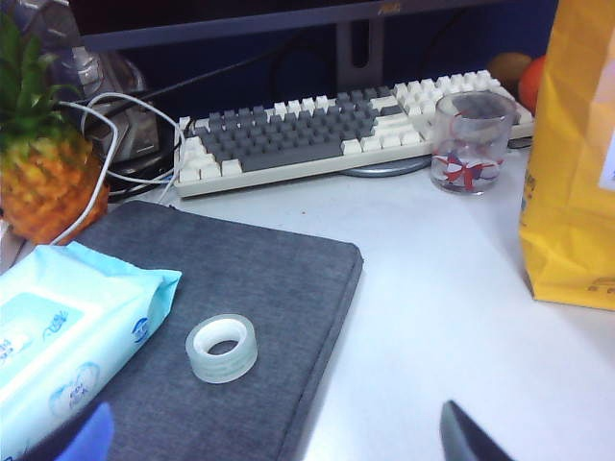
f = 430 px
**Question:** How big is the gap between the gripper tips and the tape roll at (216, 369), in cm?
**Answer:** approx 20.3 cm

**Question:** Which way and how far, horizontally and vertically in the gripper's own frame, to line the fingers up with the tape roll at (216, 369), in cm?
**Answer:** Aligning the claw with the tape roll at (216, 369) in the end effector's frame takes 5.6 cm to the left and 13.6 cm down.

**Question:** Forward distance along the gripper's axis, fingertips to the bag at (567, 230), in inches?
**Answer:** 8.5 in ahead.

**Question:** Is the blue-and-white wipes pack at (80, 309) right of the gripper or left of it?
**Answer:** left

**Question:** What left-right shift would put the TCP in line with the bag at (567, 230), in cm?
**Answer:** 19.0 cm to the right to line up with the bag at (567, 230).

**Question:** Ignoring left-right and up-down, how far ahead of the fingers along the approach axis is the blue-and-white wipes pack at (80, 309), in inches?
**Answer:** Approx. 6.5 in.

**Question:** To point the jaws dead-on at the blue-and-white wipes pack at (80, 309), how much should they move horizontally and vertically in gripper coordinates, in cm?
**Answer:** To line the gripper up with the blue-and-white wipes pack at (80, 309) in its own frame, it should move 15.0 cm to the left and 10.8 cm down.

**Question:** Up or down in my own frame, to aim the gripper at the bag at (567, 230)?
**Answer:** In gripper coordinates, the vertical direction toward the bag at (567, 230) is down.

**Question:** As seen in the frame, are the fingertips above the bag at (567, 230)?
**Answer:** No.

